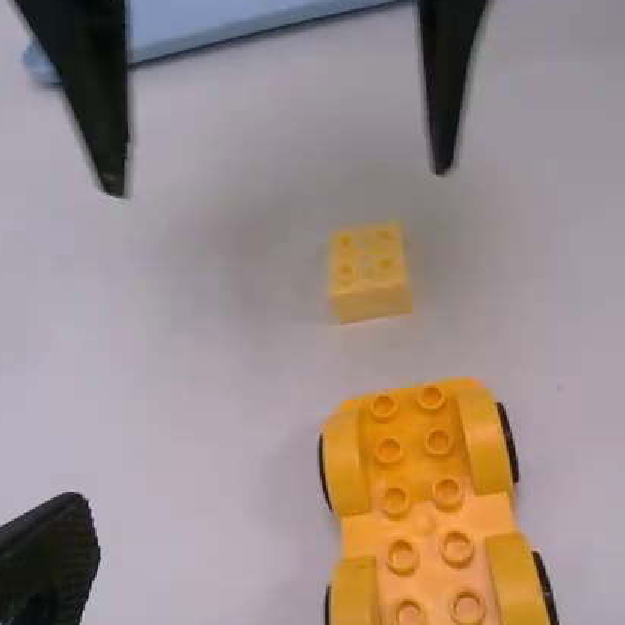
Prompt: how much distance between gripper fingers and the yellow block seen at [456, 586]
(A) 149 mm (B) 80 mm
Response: (B)

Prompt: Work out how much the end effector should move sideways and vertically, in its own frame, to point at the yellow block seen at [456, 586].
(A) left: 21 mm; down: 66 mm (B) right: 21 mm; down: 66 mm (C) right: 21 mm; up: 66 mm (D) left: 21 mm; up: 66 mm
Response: (B)

